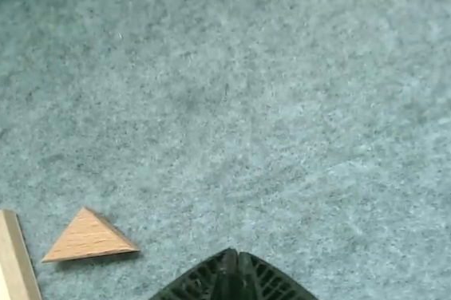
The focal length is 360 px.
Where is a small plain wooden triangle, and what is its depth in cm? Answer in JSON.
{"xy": [89, 235], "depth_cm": 17.5}
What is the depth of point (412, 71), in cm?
17.9
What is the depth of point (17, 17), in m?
0.216
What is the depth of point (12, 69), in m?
0.210
